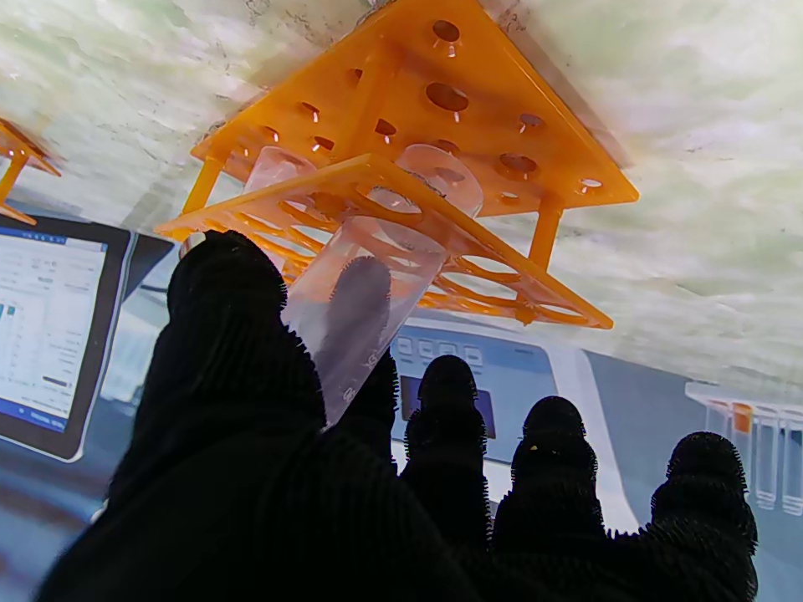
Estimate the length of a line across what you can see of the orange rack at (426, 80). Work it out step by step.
Actual size ≈ 15.1 cm
Opposite edges: (242, 112), (635, 189)
Size in pixels = √((635 - 242)² + (189 - 112)²) = 400 px
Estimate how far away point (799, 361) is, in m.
0.312
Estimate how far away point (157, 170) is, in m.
0.306
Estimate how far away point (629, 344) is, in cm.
40.7
